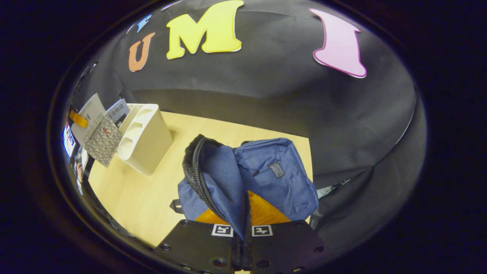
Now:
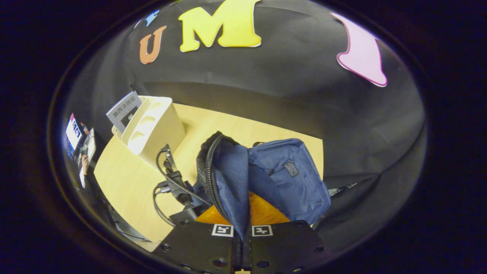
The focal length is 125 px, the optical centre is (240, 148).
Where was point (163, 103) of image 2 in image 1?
[150, 109]
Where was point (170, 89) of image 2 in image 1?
[157, 97]
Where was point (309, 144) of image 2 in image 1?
[296, 144]
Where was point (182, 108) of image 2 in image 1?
[168, 116]
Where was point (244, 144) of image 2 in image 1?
[228, 145]
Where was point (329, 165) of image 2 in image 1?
[317, 163]
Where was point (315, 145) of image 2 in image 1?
[301, 144]
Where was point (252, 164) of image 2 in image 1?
[238, 165]
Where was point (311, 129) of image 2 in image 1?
[295, 128]
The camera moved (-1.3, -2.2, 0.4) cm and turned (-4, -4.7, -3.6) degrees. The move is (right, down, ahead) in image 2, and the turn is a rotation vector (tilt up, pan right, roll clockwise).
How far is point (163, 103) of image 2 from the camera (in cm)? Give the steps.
Match in image 1: (150, 109)
Lens distortion: too large to triangulate
Estimated depth ≈ 35.5 cm
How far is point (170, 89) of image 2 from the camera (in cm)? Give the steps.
Match in image 1: (157, 97)
Lens distortion: too large to triangulate
Estimated depth ≈ 50.7 cm
